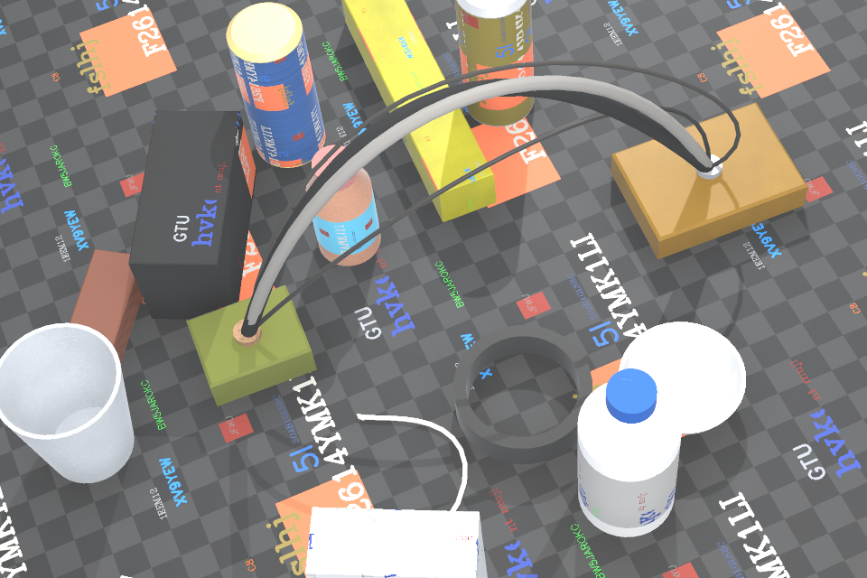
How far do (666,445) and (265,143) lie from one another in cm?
40.4

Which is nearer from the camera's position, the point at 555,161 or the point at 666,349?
the point at 666,349

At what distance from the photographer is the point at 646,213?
47.81 inches

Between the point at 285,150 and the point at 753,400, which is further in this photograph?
the point at 285,150

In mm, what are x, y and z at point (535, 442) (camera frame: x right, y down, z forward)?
(67, 101, 1132)

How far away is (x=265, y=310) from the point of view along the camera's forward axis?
1192 mm

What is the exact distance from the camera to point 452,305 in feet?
3.998

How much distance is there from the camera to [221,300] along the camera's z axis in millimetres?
1201

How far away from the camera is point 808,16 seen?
1328 mm

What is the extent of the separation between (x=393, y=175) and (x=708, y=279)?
24.5 centimetres

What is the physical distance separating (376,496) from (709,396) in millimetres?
234

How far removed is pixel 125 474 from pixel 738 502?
41.1cm

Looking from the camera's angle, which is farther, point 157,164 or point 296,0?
point 296,0

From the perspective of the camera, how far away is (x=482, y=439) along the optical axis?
1.139 metres

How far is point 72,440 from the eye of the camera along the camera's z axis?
1.090 meters

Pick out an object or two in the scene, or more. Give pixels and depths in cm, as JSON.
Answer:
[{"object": "bottle", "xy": [346, 216], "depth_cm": 118.7}]

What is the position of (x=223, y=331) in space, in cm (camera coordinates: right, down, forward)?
(-14.4, 2.9, 118.5)

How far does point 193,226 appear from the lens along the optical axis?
1.177 metres
